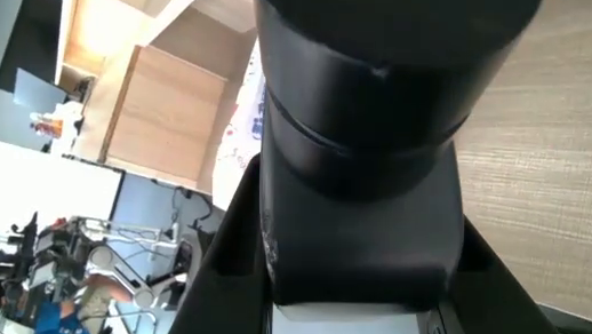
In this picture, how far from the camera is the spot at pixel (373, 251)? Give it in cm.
About 7.0cm from the camera.

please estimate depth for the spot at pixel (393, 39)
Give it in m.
Around 0.043m.

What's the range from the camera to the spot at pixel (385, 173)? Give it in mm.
About 61mm.

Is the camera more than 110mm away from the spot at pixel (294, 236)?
Nope

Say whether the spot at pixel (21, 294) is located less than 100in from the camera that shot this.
Yep

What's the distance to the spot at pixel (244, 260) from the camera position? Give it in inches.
3.4in or so.

